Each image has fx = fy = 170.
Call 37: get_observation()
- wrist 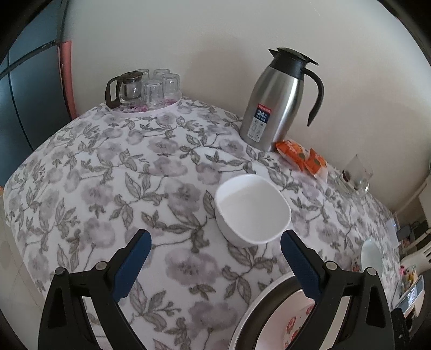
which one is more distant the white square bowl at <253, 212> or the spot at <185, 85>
spot at <185, 85>
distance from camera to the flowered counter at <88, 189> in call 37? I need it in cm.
25.3
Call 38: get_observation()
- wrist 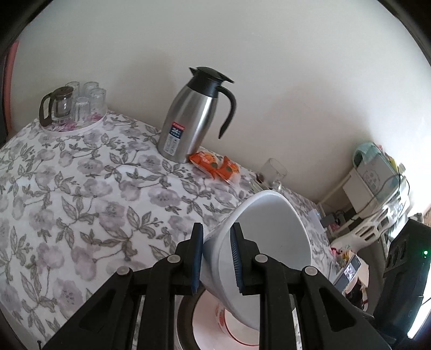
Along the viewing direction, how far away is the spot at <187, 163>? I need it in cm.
49.6
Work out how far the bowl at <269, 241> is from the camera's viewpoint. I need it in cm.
16.2
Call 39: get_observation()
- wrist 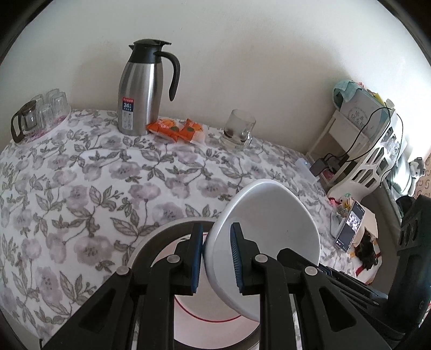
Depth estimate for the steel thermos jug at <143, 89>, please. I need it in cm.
33.9
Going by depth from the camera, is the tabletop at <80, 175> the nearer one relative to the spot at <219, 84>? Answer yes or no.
yes
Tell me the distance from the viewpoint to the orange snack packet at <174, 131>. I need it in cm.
44.0
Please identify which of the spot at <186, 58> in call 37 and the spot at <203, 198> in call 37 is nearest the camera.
spot at <203, 198> in call 37
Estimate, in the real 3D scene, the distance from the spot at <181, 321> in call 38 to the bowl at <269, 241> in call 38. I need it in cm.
16.8
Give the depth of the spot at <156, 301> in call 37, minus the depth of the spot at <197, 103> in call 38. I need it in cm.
-20.0
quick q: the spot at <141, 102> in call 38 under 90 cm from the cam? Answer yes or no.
yes
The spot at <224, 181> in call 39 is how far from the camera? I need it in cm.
41.8
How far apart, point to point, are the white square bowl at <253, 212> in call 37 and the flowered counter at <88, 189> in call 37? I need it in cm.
31.7
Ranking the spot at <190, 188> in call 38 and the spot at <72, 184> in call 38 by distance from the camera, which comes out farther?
spot at <190, 188> in call 38
